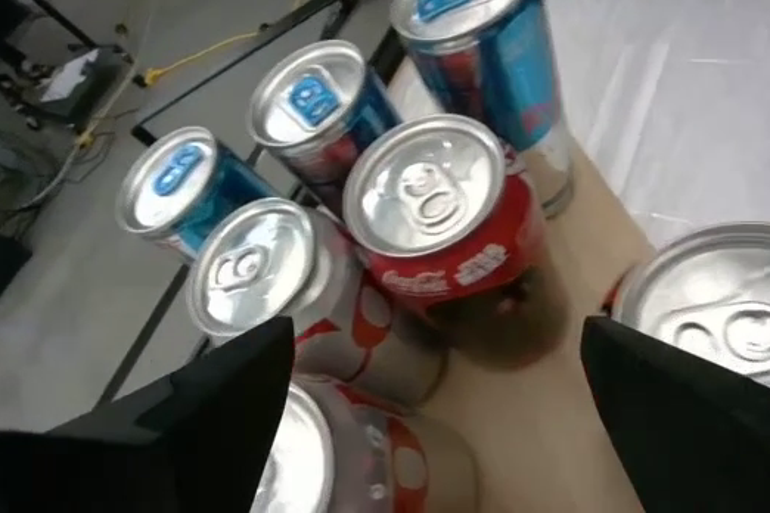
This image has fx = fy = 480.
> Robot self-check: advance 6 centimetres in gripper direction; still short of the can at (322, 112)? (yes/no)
Yes
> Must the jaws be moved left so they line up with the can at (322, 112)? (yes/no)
Yes
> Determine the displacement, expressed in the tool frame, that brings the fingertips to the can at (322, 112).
Left: 3.5 centimetres / up: 4.4 centimetres / forward: 7.9 centimetres
